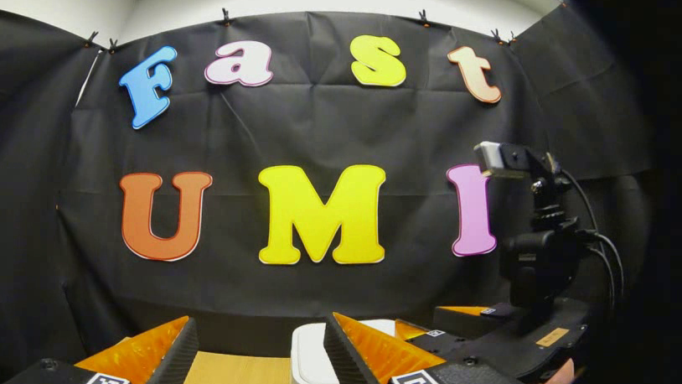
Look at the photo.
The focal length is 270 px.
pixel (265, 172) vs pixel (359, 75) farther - Pixel (359, 75)
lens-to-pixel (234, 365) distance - 62.6 cm
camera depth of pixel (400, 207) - 86.2 cm
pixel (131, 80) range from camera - 72.2 cm
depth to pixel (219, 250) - 73.4 cm
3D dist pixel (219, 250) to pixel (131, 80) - 82.9 cm
